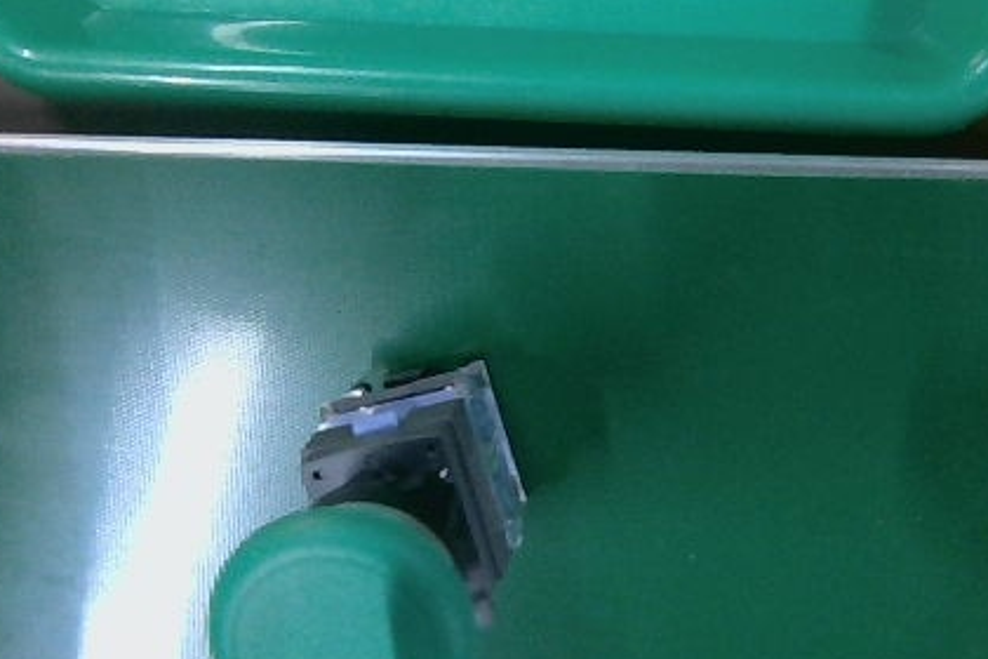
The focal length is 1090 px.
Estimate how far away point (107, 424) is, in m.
0.223
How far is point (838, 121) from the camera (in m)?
0.248
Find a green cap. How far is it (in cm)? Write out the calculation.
Location: (339, 596)
Opposite edges: (210, 627), (474, 627)
Size in the image = 474 − 210 = 264 px
True size ≈ 3.7 cm
Depth = focal length × true size / size in the image = 1090 × 3.7 / 264 = 15.3 cm
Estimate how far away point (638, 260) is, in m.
0.211
